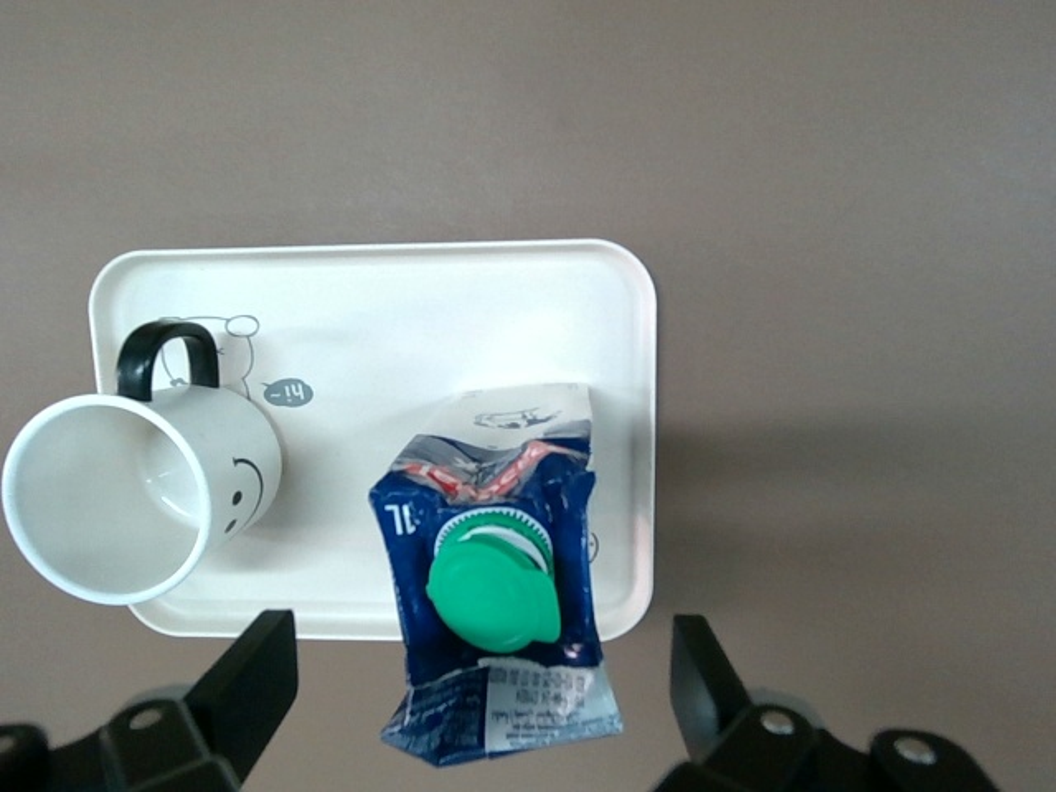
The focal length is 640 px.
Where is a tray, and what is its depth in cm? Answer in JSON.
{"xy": [347, 339], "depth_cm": 35.1}
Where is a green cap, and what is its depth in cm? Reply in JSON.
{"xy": [492, 593], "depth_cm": 17.4}
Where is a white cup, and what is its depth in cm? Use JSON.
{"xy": [129, 482], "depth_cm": 33.6}
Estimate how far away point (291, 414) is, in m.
0.359
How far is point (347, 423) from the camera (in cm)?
35.7
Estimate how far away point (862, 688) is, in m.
0.360
